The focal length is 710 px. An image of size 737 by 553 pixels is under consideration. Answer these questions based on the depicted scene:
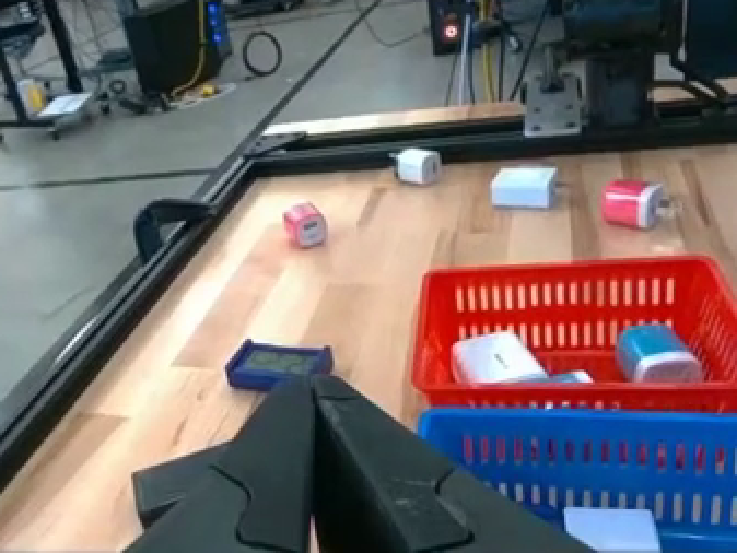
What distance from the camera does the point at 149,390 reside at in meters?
0.467

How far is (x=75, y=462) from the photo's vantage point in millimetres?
413

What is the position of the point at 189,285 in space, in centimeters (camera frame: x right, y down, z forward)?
(-15.3, 0.7, 58.6)

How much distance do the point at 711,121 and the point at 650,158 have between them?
0.200ft

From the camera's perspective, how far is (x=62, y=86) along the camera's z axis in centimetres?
436.6

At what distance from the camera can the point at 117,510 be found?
14.81 inches

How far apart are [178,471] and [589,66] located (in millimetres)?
519

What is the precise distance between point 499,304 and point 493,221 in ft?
0.603

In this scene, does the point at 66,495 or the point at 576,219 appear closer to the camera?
the point at 66,495

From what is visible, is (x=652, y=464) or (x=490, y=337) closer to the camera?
(x=652, y=464)

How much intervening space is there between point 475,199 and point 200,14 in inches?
154.42

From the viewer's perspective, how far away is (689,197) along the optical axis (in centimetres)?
60.3

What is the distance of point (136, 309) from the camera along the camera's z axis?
0.550 meters

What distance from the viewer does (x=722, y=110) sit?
0.697 m

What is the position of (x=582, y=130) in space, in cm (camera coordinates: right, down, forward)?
(19.5, -13.7, 70.6)

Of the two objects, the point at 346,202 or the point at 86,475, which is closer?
the point at 86,475

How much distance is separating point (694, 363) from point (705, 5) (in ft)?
2.340

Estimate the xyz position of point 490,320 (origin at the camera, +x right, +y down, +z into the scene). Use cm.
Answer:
(7.1, 2.6, 44.6)

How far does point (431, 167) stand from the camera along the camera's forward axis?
2.298 feet

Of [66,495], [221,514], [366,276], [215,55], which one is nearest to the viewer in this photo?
[221,514]

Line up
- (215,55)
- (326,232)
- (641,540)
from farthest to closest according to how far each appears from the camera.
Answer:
(215,55) > (326,232) > (641,540)

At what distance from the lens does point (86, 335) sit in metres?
0.507

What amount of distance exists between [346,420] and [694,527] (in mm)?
293
